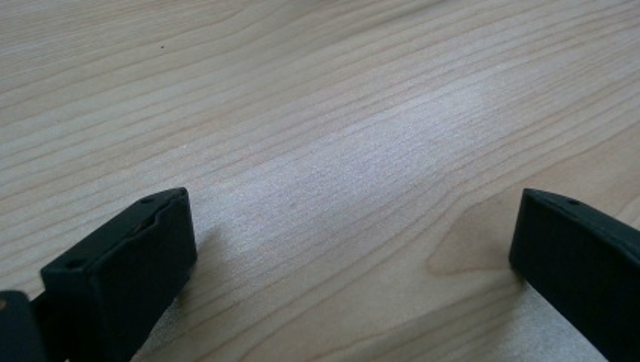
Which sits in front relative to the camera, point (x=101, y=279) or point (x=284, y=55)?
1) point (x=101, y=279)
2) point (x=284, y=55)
1) point (x=101, y=279)

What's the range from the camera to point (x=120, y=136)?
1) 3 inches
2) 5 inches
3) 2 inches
2) 5 inches

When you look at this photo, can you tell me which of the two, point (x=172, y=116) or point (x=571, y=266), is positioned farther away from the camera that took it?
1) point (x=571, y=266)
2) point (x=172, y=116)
2) point (x=172, y=116)

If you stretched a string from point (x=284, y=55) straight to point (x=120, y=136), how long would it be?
3 inches

